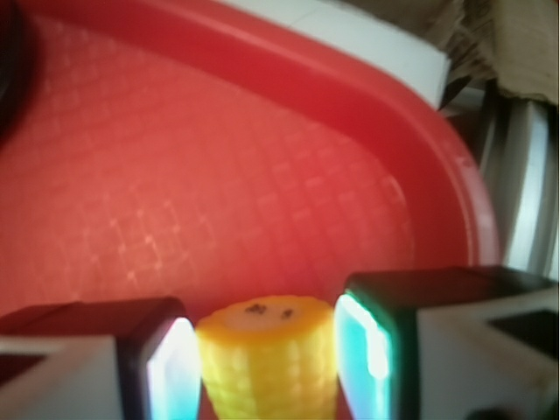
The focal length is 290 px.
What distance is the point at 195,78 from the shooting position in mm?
97

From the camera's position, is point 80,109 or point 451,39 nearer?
point 80,109

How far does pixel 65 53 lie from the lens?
93 millimetres

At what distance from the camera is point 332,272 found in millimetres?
89

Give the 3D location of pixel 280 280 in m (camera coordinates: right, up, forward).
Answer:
(0.004, -0.020, 0.086)

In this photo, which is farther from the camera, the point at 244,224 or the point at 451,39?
the point at 451,39

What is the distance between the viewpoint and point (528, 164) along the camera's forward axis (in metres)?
0.088

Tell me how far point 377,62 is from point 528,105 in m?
0.057

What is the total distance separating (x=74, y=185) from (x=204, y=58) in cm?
5.7

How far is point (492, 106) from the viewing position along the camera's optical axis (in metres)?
0.103

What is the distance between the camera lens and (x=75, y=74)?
0.092 metres

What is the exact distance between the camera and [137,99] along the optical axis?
93 mm

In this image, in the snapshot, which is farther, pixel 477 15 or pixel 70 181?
pixel 477 15

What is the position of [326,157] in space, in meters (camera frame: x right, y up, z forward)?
(0.020, 0.019, 0.096)

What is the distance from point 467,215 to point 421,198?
0.015 metres

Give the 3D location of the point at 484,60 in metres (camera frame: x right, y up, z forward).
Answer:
(0.086, 0.060, 0.104)

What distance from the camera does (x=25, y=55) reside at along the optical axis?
0.291 feet

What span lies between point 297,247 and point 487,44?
112mm

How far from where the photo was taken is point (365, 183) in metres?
0.096

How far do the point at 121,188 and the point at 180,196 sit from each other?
18mm

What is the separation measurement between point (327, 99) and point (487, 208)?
0.057 m
